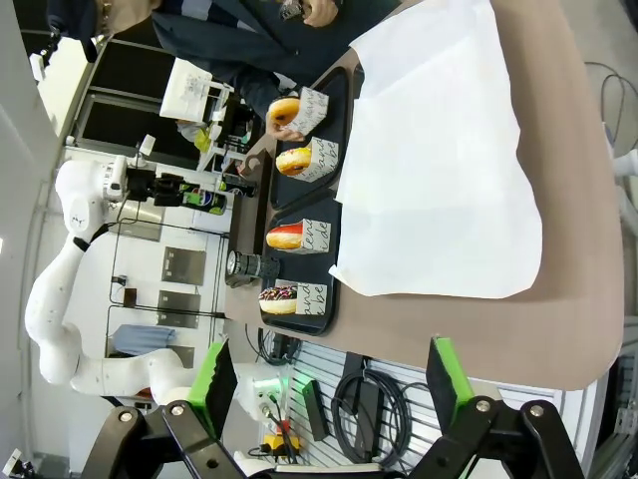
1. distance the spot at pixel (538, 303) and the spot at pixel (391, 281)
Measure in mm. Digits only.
187
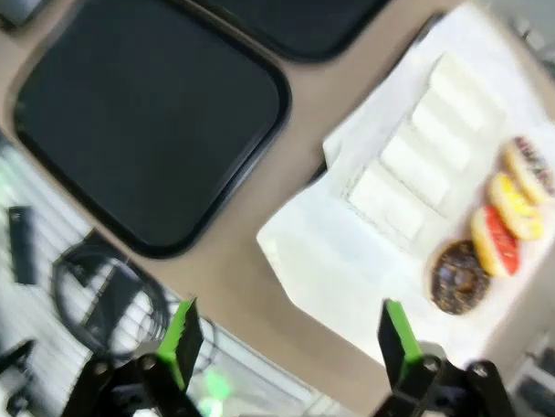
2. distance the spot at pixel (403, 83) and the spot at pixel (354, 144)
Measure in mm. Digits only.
79
